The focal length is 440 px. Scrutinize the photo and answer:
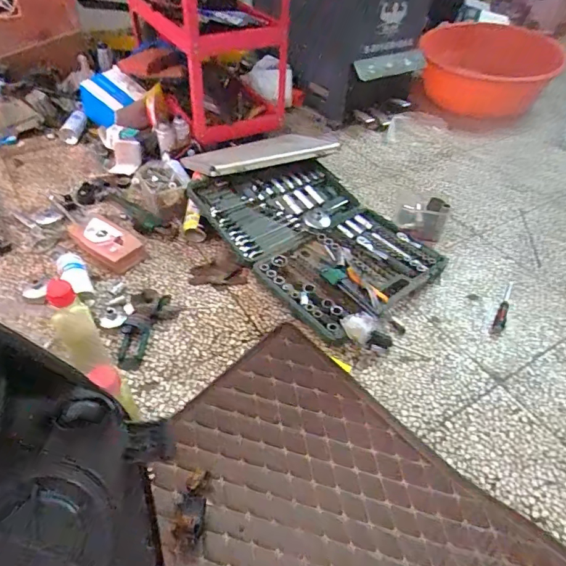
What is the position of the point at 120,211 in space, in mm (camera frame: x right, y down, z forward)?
(-499, -221, 1349)

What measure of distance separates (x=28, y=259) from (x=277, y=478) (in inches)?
35.40

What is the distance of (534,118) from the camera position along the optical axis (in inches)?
77.45

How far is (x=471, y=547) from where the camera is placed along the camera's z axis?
0.736 meters

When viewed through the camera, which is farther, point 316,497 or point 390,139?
point 390,139

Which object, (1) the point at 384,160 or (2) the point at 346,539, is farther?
(1) the point at 384,160

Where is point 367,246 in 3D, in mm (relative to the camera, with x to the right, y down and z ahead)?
(242, -105, 1251)

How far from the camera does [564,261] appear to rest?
4.228ft

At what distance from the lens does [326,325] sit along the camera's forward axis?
1039 millimetres

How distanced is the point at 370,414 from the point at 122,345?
576 millimetres

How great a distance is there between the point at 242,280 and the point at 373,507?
62.0cm

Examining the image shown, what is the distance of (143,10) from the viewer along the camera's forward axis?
155.1cm

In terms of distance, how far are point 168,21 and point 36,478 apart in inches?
58.31

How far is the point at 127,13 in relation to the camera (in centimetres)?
159.8

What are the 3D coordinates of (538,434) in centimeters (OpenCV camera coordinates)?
(52.2, 31.1, 89.7)

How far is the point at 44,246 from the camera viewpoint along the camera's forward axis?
1243 millimetres

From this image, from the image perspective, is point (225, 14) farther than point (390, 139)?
No

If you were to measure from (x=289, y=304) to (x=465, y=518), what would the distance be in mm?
565

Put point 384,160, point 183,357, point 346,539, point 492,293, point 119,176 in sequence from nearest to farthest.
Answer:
point 346,539 → point 183,357 → point 492,293 → point 119,176 → point 384,160

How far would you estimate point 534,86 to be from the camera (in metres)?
1.883

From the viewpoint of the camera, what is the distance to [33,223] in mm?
1284

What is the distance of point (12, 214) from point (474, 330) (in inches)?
52.79

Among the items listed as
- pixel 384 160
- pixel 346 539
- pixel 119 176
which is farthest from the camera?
pixel 384 160
